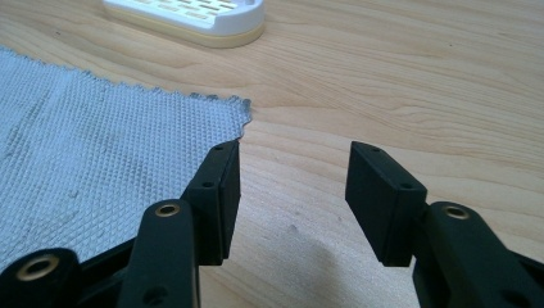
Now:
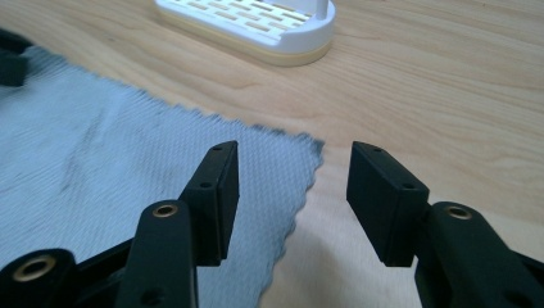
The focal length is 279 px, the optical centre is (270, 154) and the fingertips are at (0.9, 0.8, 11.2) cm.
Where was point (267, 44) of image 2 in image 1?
[203, 27]
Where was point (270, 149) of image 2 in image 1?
[204, 112]
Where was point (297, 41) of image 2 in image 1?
[229, 24]
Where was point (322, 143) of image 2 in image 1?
[249, 102]
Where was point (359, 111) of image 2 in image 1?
[286, 79]
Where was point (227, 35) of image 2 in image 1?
[168, 23]
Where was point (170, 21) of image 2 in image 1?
[116, 15]
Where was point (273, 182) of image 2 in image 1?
[206, 138]
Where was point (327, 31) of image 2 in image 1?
[257, 15]
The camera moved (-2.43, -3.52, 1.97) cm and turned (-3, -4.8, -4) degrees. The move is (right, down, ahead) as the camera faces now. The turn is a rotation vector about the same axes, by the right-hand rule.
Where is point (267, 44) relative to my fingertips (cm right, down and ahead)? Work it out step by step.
Match in image 1: (203, 27)
Lens distortion: small
Corrected for the turn = (203, 27) rotated by (3, 4.8, 4) degrees = (235, 7)
Disparity in y = 7 - 44 = -37 px
Pixels from centre = 7 - 154 = -147 px
Depth = (focal length * move down - pixels from centre * move ahead) / disparity = (279 * (-3.52) - (-147) * 1.97) / (-37) = (-982.08 - (-289.59)) / (-37) = -692.49 / (-37) = 18.7 cm
Right of the camera = (x - centre x) * depth / focal length = (267 - 270) * 18.7 / 279 = -0.2 cm
Down from the camera = (y - centre y) * depth / focal length = (44 - 154) * 18.7 / 279 = -7.4 cm
From the fingertips = (right, down, depth) - fingertips = (-0.2, -7.4, 18.7) - (0.9, 0.8, 11.2) = (-1.1, -8.2, 7.5) cm
Between the fingers? no
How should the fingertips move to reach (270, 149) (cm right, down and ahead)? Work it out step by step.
Match in image 1: (204, 112)
Lens distortion: small
Corrected for the turn = (204, 112) rotated by (3, 4.8, 4) degrees = (231, 94)
Disparity in y = 94 - 149 = -55 px
Pixels from centre = 94 - 154 = -60 px
Depth = (focal length * move down - pixels from centre * move ahead) / disparity = (279 * (-3.52) - (-60) * 1.97) / (-55) = (-982.08 - (-118.2)) / (-55) = -863.88 / (-55) = 15.7 cm
Right of the camera = (x - centre x) * depth / focal length = (270 - 270) * 15.7 / 279 = 0.0 cm
Down from the camera = (y - centre y) * depth / focal length = (149 - 154) * 15.7 / 279 = -0.3 cm
From the fingertips = (right, down, depth) - fingertips = (0.0, -0.3, 15.7) - (0.9, 0.8, 11.2) = (-0.9, -1.1, 4.5) cm
Between the fingers? no
